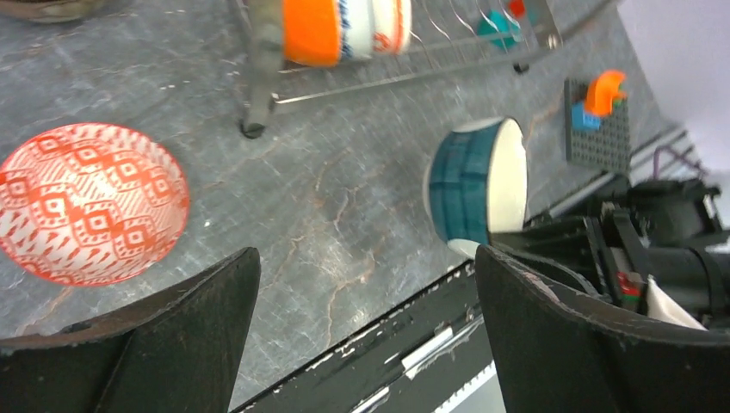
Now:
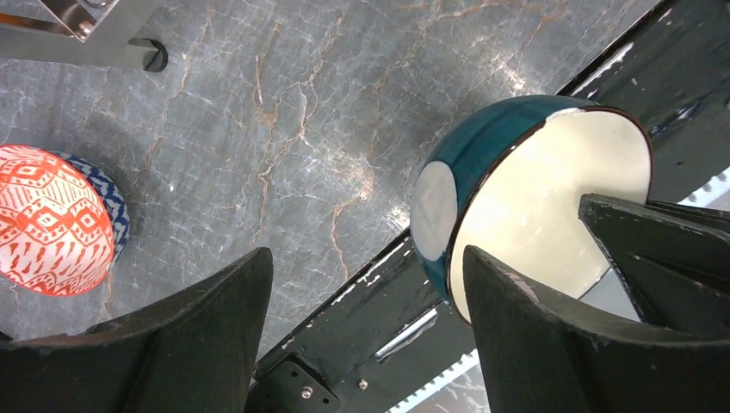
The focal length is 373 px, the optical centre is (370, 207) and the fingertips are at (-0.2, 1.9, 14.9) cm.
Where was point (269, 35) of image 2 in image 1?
[339, 154]
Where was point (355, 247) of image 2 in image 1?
[343, 319]
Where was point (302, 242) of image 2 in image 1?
[303, 305]
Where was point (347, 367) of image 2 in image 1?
out of view
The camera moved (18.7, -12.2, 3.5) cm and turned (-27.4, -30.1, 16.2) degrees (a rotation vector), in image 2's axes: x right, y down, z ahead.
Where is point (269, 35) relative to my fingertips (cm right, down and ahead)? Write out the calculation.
Match in image 1: (339, 154)
Lens distortion: small
Without the rotation = (339, 154) rotated by (27.4, 30.1, -16.2) degrees = (513, -97)
Disparity in x = 513 - 269 = 244 px
Pixels from centre = 513 - 370 = 143 px
Depth = (focal length · move right - pixels from centre · move ahead) / disparity = (373 · 18.7 - 143 · 3.5) / 244 = (6975.1 - 500.5) / 244 = 6474.6 / 244 = 26.5 cm
Right of the camera = (x - centre x) · depth / focal length = (269 - 370) · 26.5 / 373 = -7.2 cm
Down from the camera = (y - centre y) · depth / focal length = (35 - 207) · 26.5 / 373 = -12.2 cm
From the fingertips = (right, down, depth) - fingertips = (-7.2, -12.2, 26.5) - (-0.2, 1.9, 14.9) = (-7.0, -14.1, 11.6) cm
Between the fingers? no
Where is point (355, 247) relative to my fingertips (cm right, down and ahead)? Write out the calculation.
Match in image 1: (343, 319)
Lens distortion: small
Without the rotation = (343, 319) rotated by (27.4, 30.1, -16.2) degrees = (561, 109)
Disparity in x = 561 - 355 = 206 px
Pixels from centre = 561 - 370 = 191 px
Depth = (focal length · move right - pixels from centre · move ahead) / disparity = (373 · 18.7 - 191 · 3.5) / 206 = (6975.1 - 668.5) / 206 = 6306.6 / 206 = 30.6 cm
Right of the camera = (x - centre x) · depth / focal length = (355 - 370) · 30.6 / 373 = -1.2 cm
Down from the camera = (y - centre y) · depth / focal length = (247 - 207) · 30.6 / 373 = 3.3 cm
From the fingertips = (right, down, depth) - fingertips = (-1.2, 3.3, 30.6) - (-0.2, 1.9, 14.9) = (-1.0, 1.4, 15.7) cm
Between the fingers? no
